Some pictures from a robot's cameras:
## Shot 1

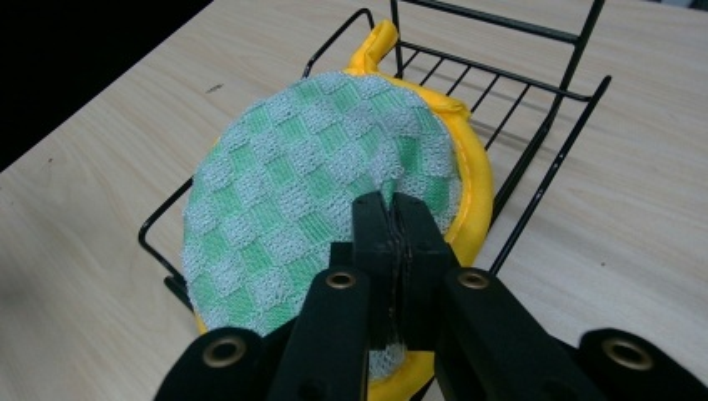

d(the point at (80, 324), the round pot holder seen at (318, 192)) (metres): 0.202
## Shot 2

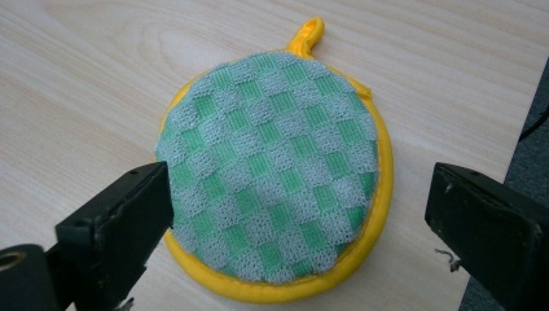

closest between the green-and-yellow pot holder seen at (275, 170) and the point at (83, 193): green-and-yellow pot holder seen at (275, 170)
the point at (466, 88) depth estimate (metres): 0.155
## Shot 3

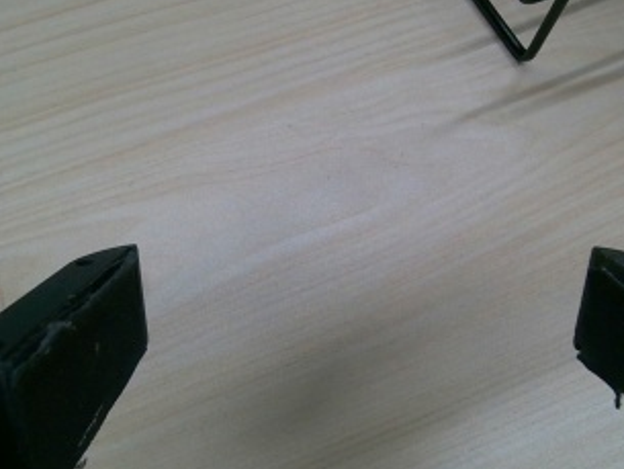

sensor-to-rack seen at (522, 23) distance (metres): 0.190
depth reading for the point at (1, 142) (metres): 0.183
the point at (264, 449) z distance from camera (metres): 0.141
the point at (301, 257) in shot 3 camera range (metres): 0.161
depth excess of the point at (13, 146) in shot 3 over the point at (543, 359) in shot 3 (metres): 0.036
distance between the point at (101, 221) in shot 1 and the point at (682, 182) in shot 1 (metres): 0.361
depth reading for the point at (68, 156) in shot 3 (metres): 0.179
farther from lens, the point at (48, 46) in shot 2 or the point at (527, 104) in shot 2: point at (48, 46) in shot 2
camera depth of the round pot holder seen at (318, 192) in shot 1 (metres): 0.119
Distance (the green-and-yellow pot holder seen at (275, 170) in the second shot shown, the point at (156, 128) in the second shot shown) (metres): 0.083
